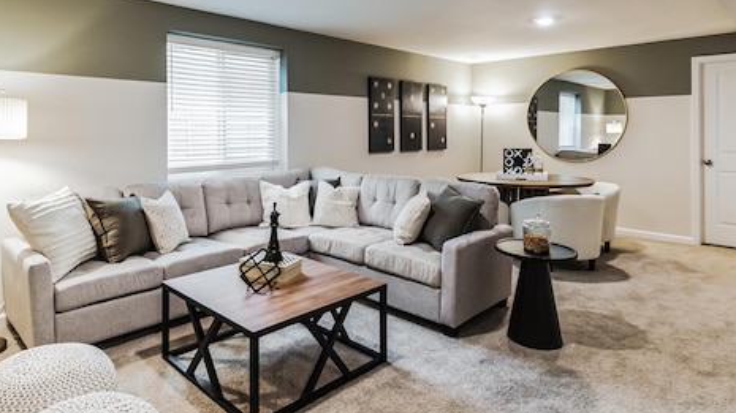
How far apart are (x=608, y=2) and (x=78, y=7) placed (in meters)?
4.11

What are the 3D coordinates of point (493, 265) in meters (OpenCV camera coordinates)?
(0.84, 0.39, 3.37)

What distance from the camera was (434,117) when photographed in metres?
6.53

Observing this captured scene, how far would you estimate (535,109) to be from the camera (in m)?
6.67

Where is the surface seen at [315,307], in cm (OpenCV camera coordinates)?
(-25, 47, 225)

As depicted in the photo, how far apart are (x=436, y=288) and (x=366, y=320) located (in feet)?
1.73

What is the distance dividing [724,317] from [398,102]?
3782 mm

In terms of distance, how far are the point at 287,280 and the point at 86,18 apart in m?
2.50

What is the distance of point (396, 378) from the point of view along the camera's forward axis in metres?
2.52

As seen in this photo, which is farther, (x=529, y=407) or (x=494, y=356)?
(x=494, y=356)

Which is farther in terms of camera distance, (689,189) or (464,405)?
(689,189)

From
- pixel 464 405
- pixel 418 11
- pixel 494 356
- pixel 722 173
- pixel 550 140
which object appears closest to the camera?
pixel 464 405

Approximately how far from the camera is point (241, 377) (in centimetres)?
245

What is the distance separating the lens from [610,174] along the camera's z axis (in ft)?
20.4

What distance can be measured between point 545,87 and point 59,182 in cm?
586

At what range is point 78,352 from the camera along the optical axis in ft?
6.25

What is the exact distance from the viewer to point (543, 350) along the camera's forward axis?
292cm

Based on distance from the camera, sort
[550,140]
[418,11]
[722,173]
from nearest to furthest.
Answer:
[418,11], [722,173], [550,140]

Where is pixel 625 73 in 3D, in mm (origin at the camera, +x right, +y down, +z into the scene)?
(3060, -1608, 5919)

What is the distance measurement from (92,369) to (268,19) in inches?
135

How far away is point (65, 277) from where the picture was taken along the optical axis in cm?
259

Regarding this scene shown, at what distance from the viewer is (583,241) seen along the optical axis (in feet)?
14.6
